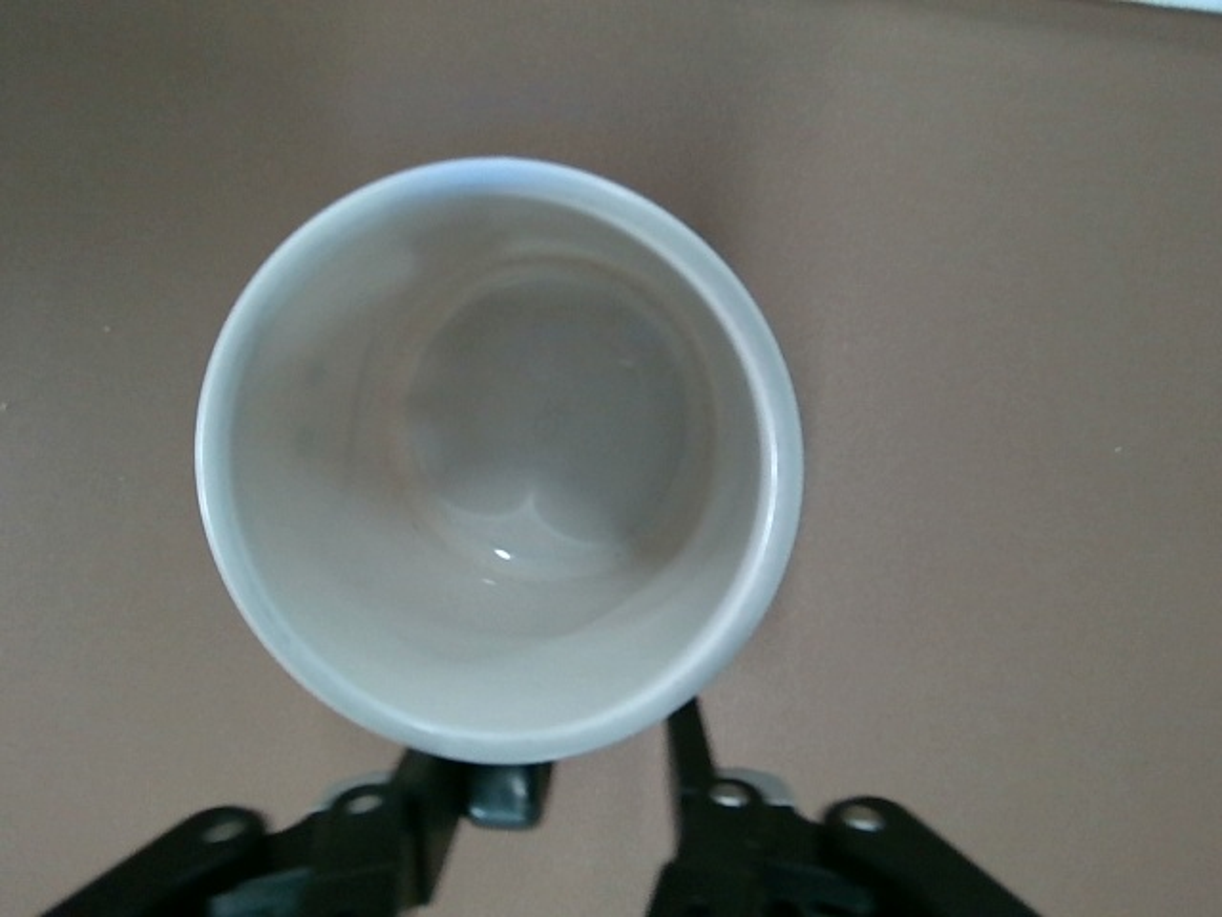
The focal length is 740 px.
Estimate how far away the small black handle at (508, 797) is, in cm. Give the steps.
Actual span: about 1.4 cm
Edge pixels: (468, 797), (545, 797)
Span in pixels = 545 - 468 = 77 px
Depth = focal length * actual span / span in pixels = 740 * 1.4 / 77 = 13.5 cm
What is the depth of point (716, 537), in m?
0.150
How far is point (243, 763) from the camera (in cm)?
21.2
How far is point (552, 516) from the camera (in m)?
0.201
